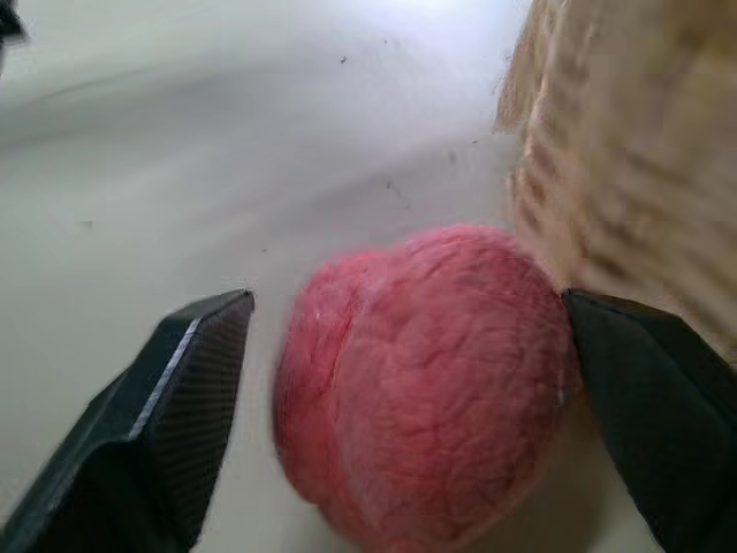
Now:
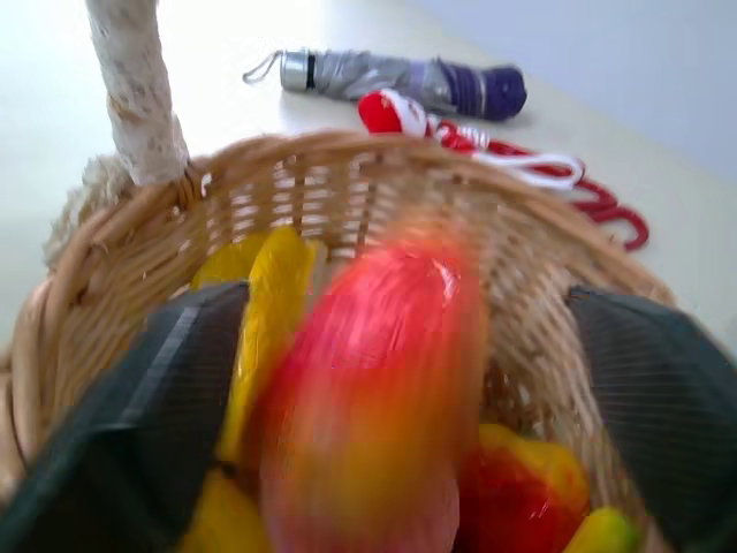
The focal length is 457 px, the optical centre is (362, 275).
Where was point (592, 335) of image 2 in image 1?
on the gripper
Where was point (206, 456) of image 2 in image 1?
on the gripper
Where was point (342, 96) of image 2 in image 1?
out of view
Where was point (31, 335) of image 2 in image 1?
out of view
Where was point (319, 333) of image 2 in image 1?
moved
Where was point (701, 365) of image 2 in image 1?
on the gripper
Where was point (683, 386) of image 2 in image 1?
on the gripper
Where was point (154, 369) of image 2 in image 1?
on the gripper
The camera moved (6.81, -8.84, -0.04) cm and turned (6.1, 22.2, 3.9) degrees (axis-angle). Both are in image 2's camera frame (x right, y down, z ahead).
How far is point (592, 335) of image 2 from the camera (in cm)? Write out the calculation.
Match in image 1: it moves with the camera, so can't triangulate
Depth ≈ 9.1 cm
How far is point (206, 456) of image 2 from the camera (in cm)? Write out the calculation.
Match in image 1: it moves with the camera, so can't triangulate
Depth ≈ 7.6 cm
